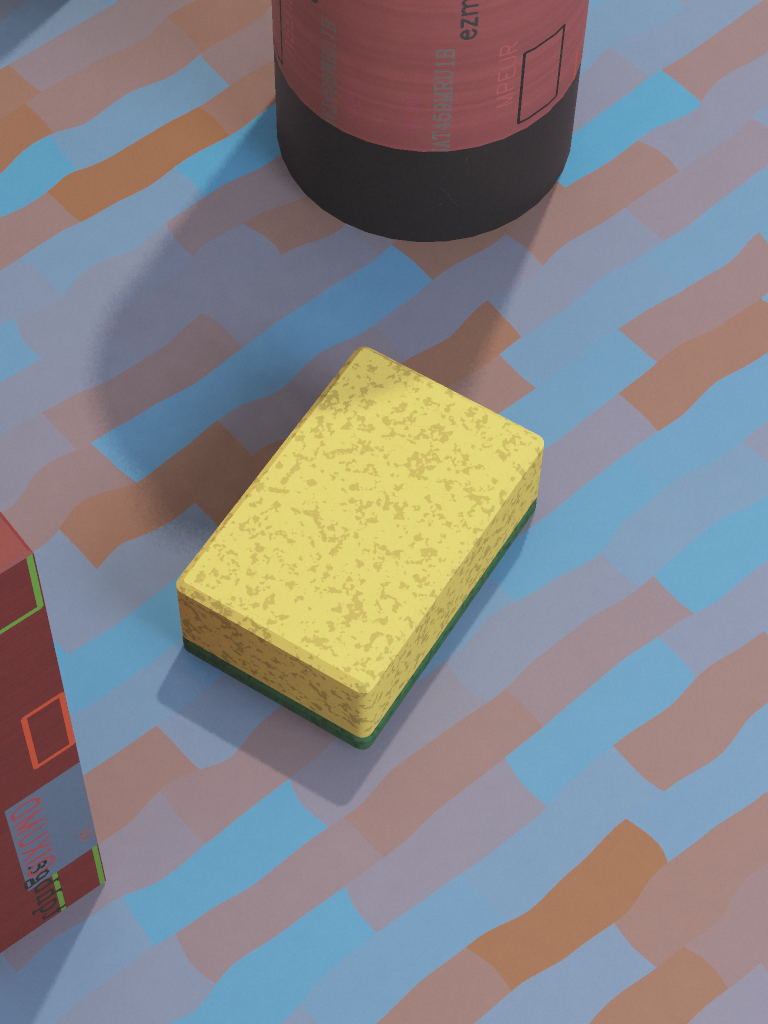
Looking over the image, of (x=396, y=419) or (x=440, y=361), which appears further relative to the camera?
(x=440, y=361)

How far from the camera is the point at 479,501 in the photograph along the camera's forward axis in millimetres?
599

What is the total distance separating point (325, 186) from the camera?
0.68 metres

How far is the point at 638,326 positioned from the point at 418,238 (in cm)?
6.8

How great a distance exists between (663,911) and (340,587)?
4.38 inches

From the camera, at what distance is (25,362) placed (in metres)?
0.66

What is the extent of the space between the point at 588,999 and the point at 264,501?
0.15 metres

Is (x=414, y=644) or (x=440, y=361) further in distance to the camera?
(x=440, y=361)

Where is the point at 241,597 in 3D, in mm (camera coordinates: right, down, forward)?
(-35, 21, 584)

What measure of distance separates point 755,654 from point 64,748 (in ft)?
0.64

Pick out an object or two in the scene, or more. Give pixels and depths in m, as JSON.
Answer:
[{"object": "sponge", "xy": [360, 546], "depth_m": 0.592}]

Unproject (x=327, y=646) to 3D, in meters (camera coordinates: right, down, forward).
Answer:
(-0.014, 0.033, 0.577)

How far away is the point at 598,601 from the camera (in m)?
0.62

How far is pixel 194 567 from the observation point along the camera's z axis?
588 millimetres

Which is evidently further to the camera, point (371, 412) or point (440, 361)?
point (440, 361)

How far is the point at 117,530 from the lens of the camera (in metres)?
0.63

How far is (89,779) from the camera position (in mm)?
595

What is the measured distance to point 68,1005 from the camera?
564 mm
